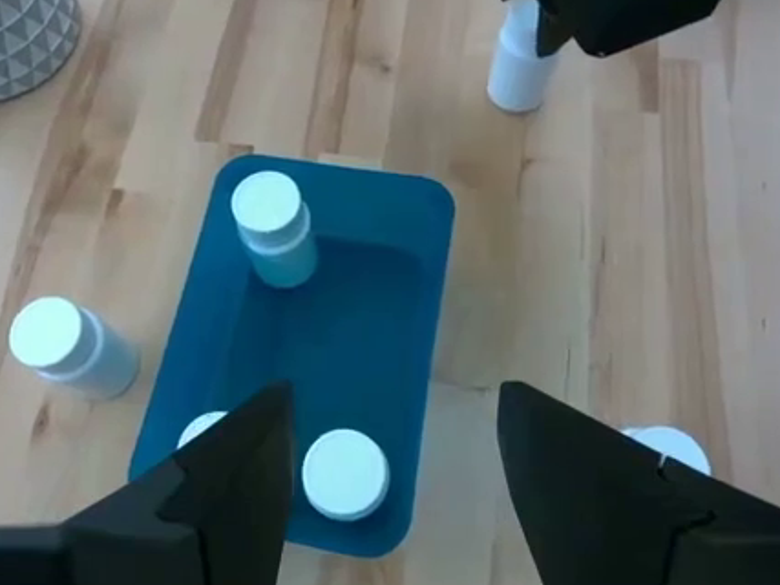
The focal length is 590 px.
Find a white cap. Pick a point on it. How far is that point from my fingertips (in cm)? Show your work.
Where the fingertips would meet: pixel (399, 408), depth: about 11.0 cm
White cap: pixel (346, 463), depth: about 25.1 cm
Ahead = object depth - fingertip depth = 25.1 - 11.0 = 14.1 cm
Right of the fingertips: about -0.9 cm
Down from the fingertips: about 4.8 cm
Straight-line distance = sqrt(ahead^2 + right^2 + down^2) = sqrt(14.1^2 + (-0.9)^2 + 4.8^2) = 14.9 cm
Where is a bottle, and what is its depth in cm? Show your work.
Position in the image: (273, 216)
Edge pixels: (242, 240), (308, 219)
Apparent size = sqrt((308 - 242)^2 + (240 - 219)^2) = 69 px
Physical size: about 3.5 cm
Distance = focal length * physical size / apparent size = 590 * 3.5 / 69 = 29.9 cm
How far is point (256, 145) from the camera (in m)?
0.397
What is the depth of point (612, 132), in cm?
39.1
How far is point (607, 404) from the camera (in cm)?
32.7
